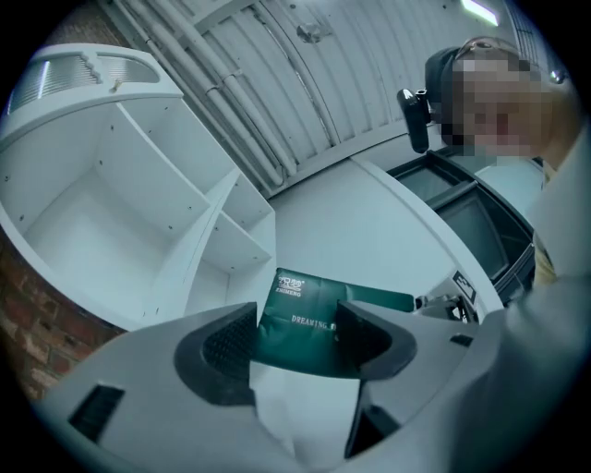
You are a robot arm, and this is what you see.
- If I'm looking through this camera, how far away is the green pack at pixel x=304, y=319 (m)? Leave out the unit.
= 0.090
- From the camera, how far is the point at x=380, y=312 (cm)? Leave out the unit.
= 6.1
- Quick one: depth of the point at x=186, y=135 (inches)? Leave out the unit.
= 16.7
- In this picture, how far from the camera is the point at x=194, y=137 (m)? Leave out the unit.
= 0.441
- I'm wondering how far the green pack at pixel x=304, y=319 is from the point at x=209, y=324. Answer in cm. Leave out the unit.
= 6.2
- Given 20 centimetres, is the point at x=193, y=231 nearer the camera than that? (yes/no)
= No.
